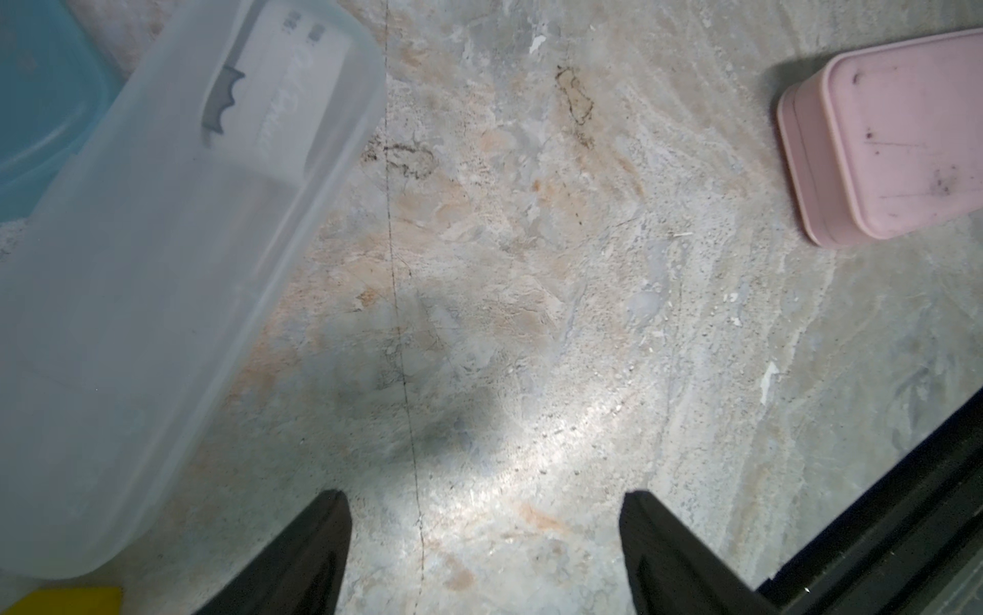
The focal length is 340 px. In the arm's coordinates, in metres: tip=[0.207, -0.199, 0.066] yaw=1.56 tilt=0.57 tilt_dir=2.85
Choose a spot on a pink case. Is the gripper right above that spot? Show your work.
Pink case: at (882, 120)
Going straight down, the gripper lands at: (462, 438)
Error right in the image ≈ 0.202 m
Error up in the image ≈ 0.142 m
Image right, in the arm's axes = (cos(yaw), sin(yaw)) = (cos(1.56), sin(1.56)) = (0.011, 1.000)
Image up, in the arm's axes = (-sin(yaw), cos(yaw)) = (-1.000, 0.011)
Move = error right × image right + error up × image up = 0.202 × (0.011, 1.000) + 0.142 × (-1.000, 0.011) = (-0.140, 0.204) m
Goal = tip + move = (0.207, -0.199) + (-0.140, 0.204) = (0.067, 0.005) m
Distance to move = √((-0.140)² + 0.204²) = 0.247 m
Lined up (within 0.02 m)? 0.247 ≥ 0.02, so no
